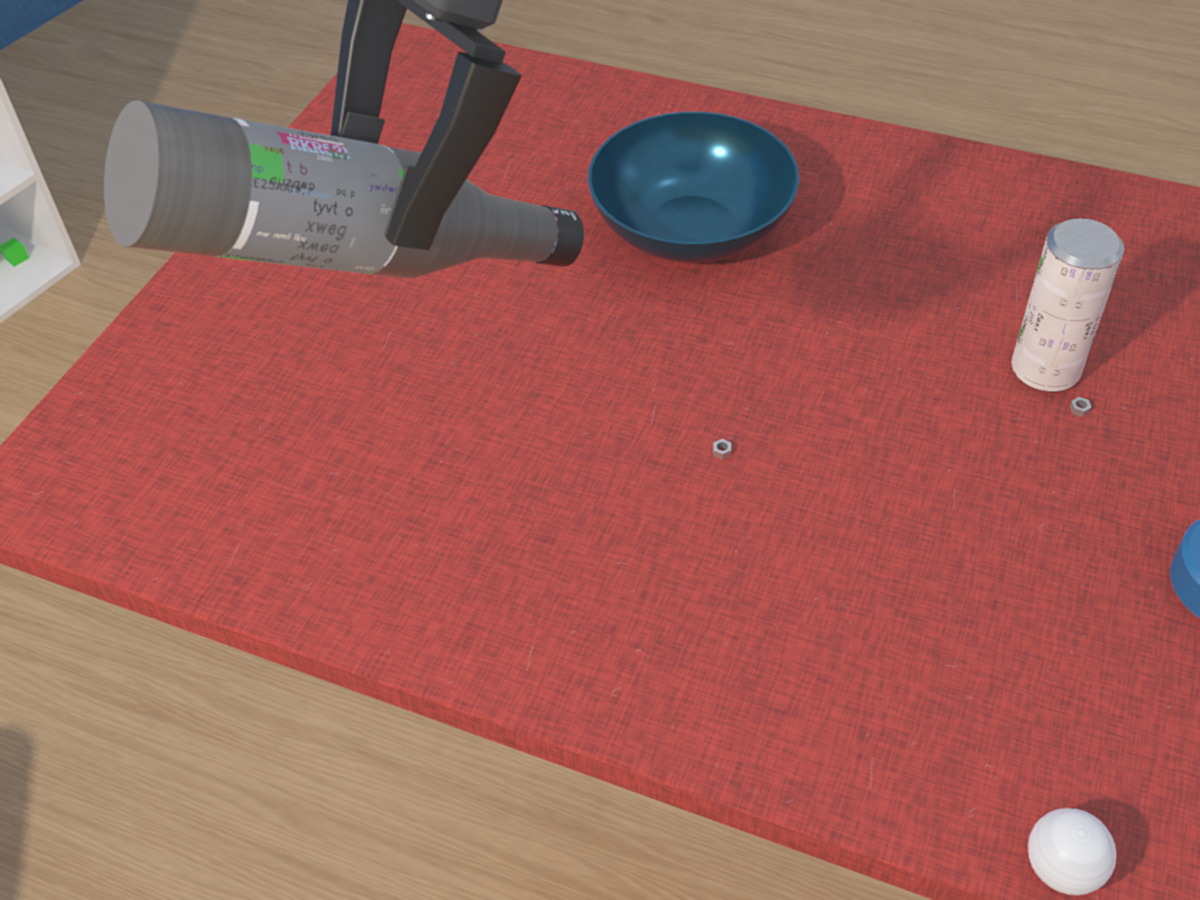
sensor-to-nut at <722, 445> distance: 1.011 m
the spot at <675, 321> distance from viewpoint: 1.103 m
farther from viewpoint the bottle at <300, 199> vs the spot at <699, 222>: The spot at <699, 222>
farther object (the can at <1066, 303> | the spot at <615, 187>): The spot at <615, 187>
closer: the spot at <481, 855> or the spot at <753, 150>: The spot at <753, 150>
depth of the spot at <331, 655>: 0.906 m
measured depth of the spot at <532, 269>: 1.150 m
